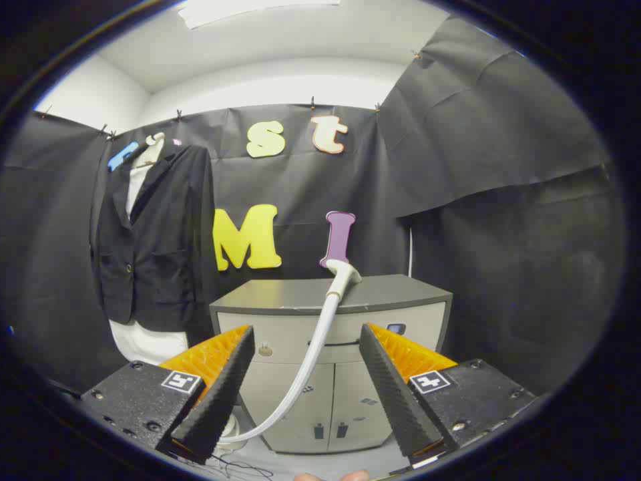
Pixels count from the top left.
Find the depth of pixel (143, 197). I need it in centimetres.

43.5cm

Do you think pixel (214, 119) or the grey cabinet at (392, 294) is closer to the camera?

the grey cabinet at (392, 294)

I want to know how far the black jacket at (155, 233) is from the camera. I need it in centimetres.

44.1cm

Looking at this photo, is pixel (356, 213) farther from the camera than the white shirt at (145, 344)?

yes

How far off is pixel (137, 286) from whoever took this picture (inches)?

15.8in

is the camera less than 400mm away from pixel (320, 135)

no

